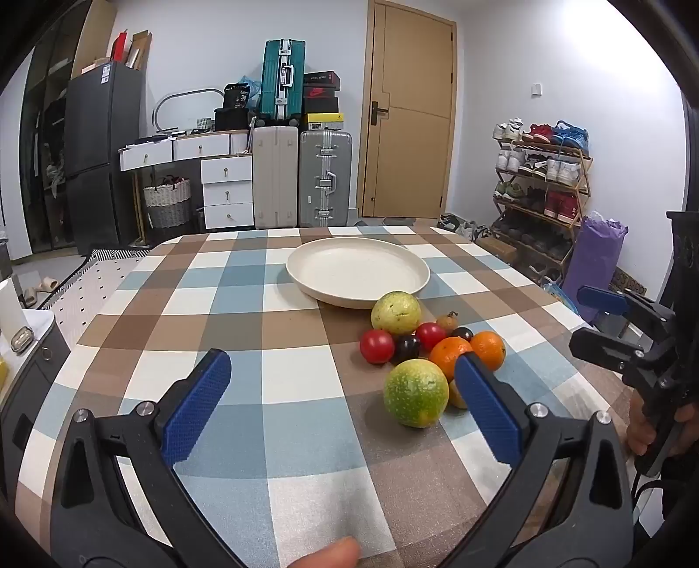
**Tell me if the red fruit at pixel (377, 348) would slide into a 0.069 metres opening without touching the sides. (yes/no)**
yes

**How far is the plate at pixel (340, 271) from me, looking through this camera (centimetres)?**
40 centimetres

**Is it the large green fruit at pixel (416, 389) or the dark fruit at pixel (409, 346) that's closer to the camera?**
the large green fruit

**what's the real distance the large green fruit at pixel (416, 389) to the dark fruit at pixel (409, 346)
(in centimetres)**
7 centimetres

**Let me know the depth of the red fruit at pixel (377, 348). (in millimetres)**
226 millimetres

